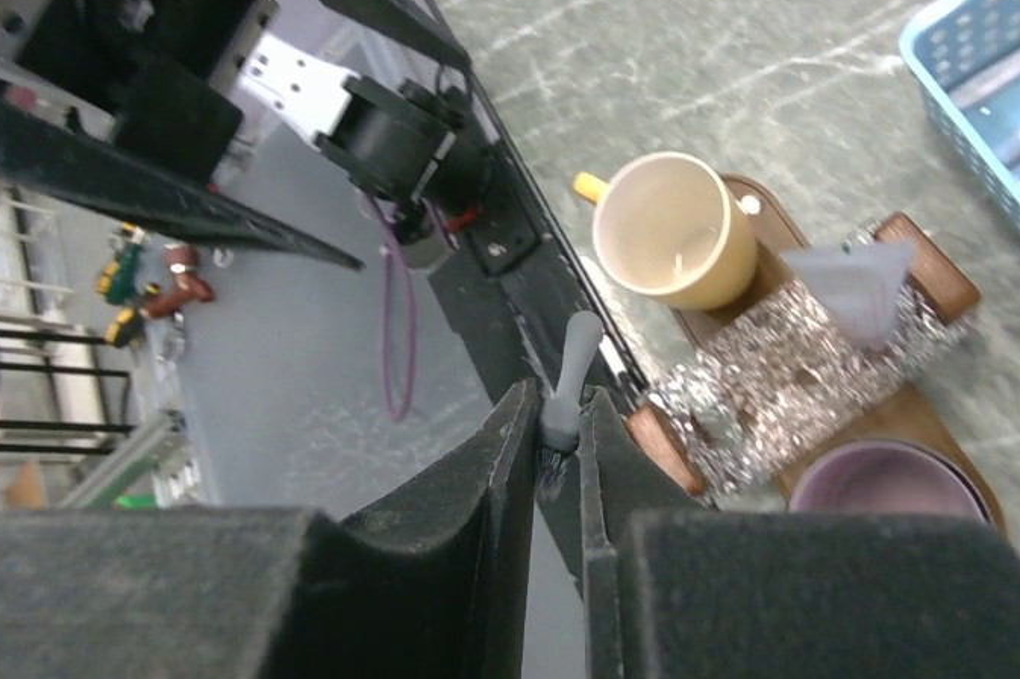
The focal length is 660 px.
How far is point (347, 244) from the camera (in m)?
0.672
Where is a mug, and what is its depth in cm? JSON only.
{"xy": [673, 237], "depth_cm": 43.8}
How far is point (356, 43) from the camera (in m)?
0.725
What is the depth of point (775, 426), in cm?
35.8
